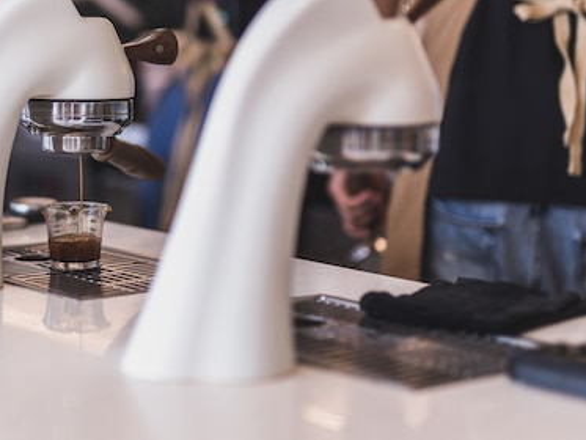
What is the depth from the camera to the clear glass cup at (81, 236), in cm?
185.4
